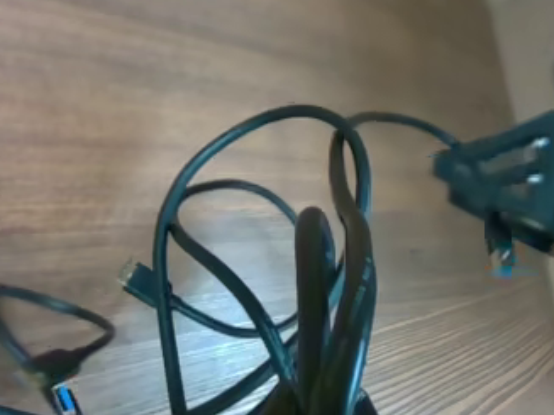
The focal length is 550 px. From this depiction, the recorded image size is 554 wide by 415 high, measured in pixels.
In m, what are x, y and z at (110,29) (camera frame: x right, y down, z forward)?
(-0.118, -0.127, 0.407)

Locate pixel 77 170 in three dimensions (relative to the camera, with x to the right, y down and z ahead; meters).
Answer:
(-0.128, -0.024, 0.366)

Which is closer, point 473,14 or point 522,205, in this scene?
point 522,205

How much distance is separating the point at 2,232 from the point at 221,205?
6.31 inches

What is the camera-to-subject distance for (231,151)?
0.459m

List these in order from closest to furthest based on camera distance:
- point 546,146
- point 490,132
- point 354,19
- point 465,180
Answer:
1. point 546,146
2. point 465,180
3. point 354,19
4. point 490,132

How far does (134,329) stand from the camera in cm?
36.6

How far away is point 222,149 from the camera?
45.2cm

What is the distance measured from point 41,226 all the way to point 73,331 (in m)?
0.066

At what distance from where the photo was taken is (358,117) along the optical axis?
23.25 inches

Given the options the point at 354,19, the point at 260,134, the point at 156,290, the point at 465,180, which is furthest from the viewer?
the point at 354,19

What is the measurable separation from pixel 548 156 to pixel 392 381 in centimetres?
32.1

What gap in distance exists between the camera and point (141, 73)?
0.416 m

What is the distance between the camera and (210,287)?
414 mm

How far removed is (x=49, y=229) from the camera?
0.345 metres

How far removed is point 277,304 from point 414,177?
0.276 m

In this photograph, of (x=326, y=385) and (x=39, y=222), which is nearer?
(x=326, y=385)

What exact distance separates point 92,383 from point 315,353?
0.294m

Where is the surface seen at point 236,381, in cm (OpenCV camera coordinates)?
(-3.0, 13.0, 41.0)

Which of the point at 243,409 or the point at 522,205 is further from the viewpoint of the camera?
the point at 243,409

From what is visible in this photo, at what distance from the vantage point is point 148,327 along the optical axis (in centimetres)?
37.3

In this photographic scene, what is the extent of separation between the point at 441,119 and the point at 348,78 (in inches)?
7.61

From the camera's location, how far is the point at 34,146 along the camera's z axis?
35.1 centimetres
